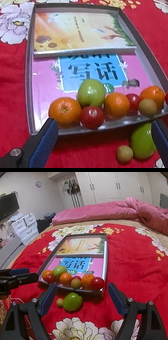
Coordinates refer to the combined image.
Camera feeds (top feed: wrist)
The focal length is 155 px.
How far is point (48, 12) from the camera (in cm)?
32.1
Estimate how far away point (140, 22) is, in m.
0.399
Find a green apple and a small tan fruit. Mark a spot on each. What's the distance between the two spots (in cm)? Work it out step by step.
Green apple: at (91, 93), depth ≈ 19.3 cm
Small tan fruit: at (148, 107), depth ≈ 19.9 cm
Difference across the image ≈ 7.8 cm
Depth difference = 19.9 − 19.3 = 0.6 cm
Straight-line distance = √(difference across the image² + depth difference²) = √(7.8² + 0.6²) = 7.8 cm
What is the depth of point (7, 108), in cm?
18.5
